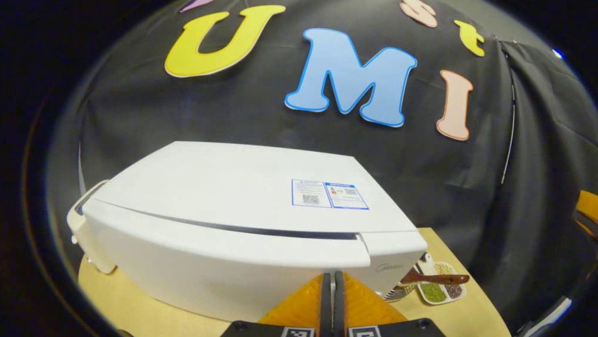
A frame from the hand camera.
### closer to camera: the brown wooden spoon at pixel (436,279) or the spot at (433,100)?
the brown wooden spoon at pixel (436,279)

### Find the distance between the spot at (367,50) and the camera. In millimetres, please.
around 435 millimetres

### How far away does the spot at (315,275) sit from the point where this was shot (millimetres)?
around 135 millimetres

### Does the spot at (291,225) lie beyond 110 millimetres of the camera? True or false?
true

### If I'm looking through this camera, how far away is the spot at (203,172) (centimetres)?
around 24.9 centimetres

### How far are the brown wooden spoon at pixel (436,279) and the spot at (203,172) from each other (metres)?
around 0.431 metres

